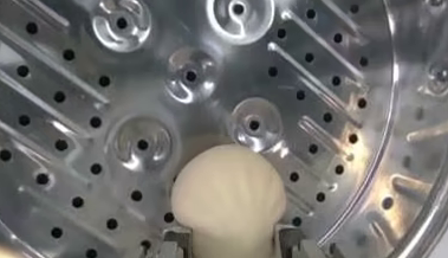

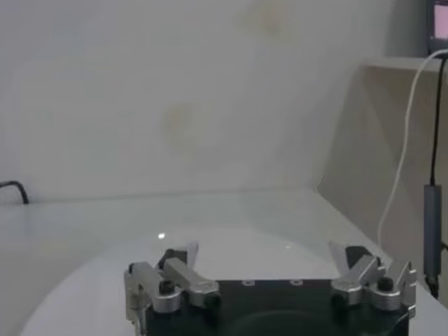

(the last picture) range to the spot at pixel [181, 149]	61.4 cm.
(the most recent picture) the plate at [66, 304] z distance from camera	33.1 cm.
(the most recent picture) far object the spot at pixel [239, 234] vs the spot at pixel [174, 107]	The spot at pixel [174, 107].
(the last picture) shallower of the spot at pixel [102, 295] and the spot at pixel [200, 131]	The spot at pixel [102, 295].
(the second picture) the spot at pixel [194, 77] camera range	58.4 cm.
